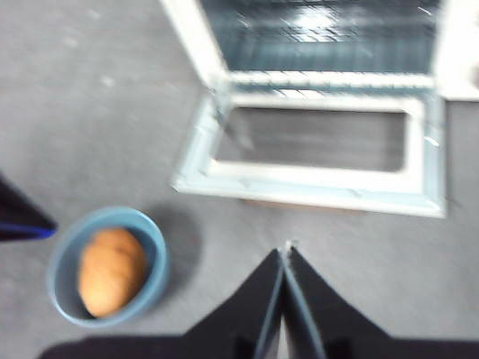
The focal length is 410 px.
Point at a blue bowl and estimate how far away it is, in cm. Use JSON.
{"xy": [154, 266], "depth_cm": 44.9}
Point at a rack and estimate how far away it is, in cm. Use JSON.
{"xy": [325, 40], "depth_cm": 49.0}
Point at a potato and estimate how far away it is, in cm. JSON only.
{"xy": [111, 271], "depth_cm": 40.3}
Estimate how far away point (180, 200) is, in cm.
50.0
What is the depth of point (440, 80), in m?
0.461
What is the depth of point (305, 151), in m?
0.508
